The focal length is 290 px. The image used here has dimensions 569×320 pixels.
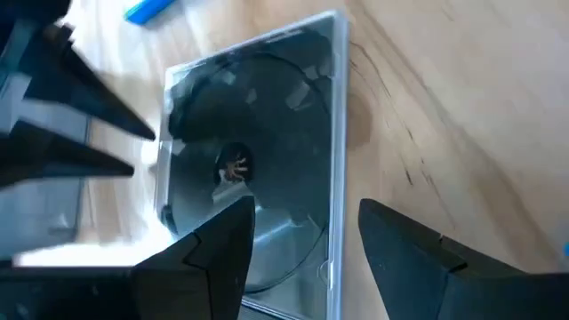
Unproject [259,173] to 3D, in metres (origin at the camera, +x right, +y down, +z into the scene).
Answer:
(-0.013, 0.005, 0.139)

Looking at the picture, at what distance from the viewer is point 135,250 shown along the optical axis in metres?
0.20

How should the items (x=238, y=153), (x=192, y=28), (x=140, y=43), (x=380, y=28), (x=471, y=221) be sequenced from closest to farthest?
1. (x=471, y=221)
2. (x=380, y=28)
3. (x=238, y=153)
4. (x=192, y=28)
5. (x=140, y=43)

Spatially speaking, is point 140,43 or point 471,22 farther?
point 140,43

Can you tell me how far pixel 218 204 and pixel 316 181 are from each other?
61mm

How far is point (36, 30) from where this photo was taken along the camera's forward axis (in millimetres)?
140

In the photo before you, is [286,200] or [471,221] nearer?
[471,221]

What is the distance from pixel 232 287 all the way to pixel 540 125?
3.83 inches

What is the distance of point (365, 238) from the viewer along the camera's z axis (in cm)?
9.9

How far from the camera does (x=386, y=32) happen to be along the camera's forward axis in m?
0.11

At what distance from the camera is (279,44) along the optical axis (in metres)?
0.14

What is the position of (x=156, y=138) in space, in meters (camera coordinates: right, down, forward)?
(-0.090, -0.017, 0.198)

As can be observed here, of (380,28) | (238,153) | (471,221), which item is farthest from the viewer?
(238,153)

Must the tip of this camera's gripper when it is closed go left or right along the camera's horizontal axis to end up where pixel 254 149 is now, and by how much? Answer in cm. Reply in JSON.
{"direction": "left", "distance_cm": 2.6}

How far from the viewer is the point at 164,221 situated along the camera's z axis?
0.605ft

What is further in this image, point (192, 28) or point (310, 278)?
point (192, 28)

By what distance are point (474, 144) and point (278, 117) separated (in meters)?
0.08

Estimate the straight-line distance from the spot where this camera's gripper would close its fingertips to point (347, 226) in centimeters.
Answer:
1.5

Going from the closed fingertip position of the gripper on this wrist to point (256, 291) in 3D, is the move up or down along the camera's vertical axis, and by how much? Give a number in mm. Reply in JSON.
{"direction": "down", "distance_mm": 40}

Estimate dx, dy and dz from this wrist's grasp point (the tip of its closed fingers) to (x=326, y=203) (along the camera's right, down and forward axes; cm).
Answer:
(0.6, -0.3, 0.8)

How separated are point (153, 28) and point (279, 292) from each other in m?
0.21

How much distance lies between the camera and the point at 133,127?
0.19 m

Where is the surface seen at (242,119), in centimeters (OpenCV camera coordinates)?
(-2.3, -2.3, 14.9)

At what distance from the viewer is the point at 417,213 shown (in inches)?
3.87

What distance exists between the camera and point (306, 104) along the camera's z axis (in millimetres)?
126

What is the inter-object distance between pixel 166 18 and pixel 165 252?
201 mm

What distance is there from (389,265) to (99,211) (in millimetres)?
248
